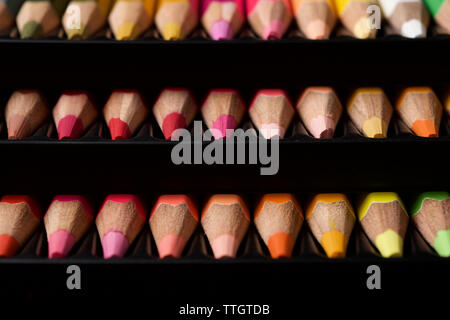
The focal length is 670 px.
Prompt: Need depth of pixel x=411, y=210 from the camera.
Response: 11 centimeters

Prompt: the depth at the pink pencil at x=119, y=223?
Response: 10 centimeters

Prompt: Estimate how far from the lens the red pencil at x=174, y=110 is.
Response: 11 centimeters

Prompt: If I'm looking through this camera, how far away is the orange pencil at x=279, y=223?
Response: 10 centimeters

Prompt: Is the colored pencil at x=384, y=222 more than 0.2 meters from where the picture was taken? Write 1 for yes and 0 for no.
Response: 0

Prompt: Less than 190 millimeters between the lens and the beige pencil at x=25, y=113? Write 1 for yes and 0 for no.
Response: 1

